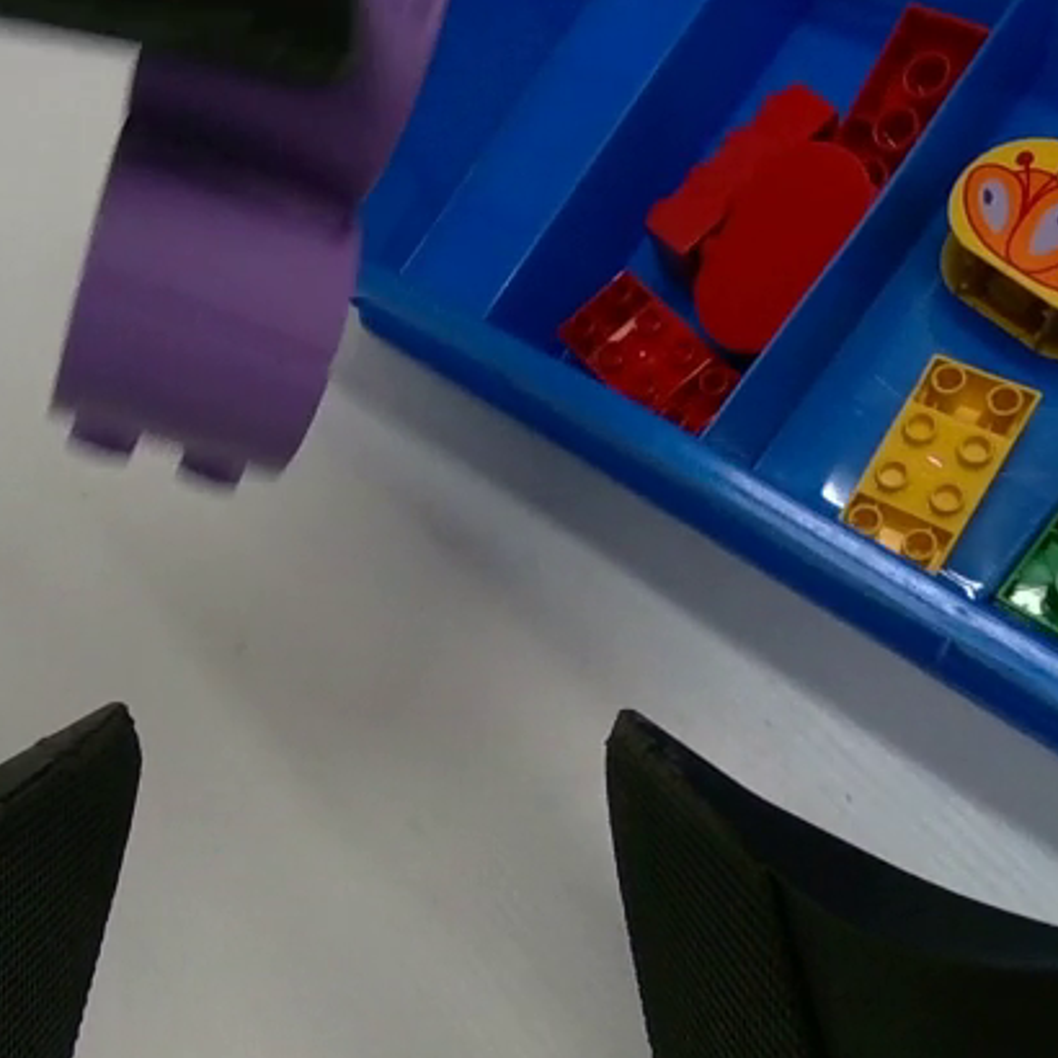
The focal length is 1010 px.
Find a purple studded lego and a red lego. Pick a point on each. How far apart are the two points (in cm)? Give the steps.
Purple studded lego: at (223, 246), depth ≈ 12.3 cm
Red lego: at (798, 114), depth ≈ 31.5 cm
Difference in the image plane ≈ 18.4 cm
Depth difference = 31.5 − 12.3 = 19.2 cm
Distance = √(difference in the image plane² + depth difference²) = √(18.4² + 19.2²) = 26.6 cm
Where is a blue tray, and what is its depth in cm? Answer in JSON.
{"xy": [574, 101], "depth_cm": 38.6}
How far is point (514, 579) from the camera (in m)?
0.362
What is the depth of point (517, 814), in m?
0.344
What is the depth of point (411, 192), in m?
0.380
